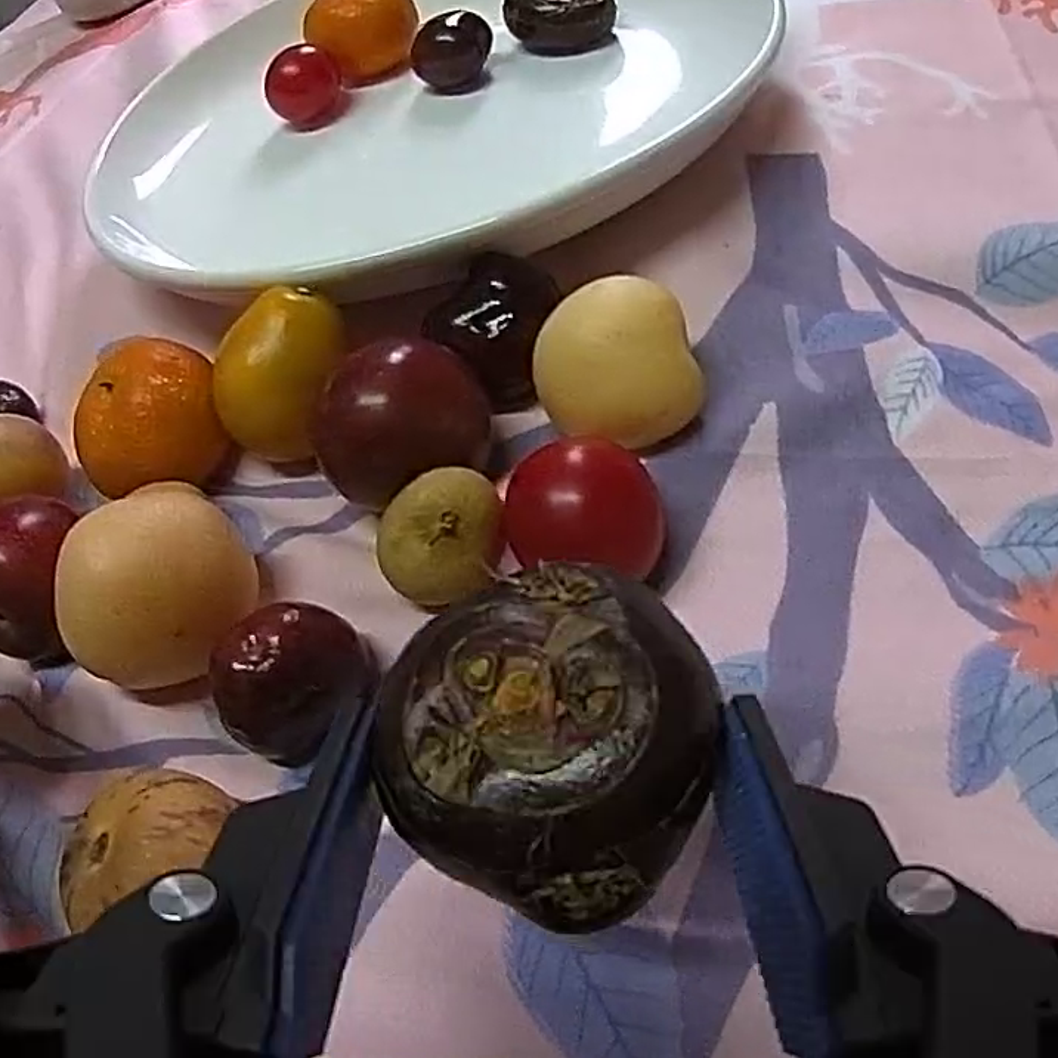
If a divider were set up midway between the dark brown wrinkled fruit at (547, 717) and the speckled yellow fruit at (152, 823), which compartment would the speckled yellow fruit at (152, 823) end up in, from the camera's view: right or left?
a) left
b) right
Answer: a
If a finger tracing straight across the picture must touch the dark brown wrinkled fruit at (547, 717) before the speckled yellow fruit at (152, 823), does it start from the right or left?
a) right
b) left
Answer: a
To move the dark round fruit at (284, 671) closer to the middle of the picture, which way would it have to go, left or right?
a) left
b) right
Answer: b
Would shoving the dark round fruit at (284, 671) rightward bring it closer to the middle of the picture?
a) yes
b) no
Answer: a
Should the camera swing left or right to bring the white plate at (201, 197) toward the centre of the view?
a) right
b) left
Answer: b
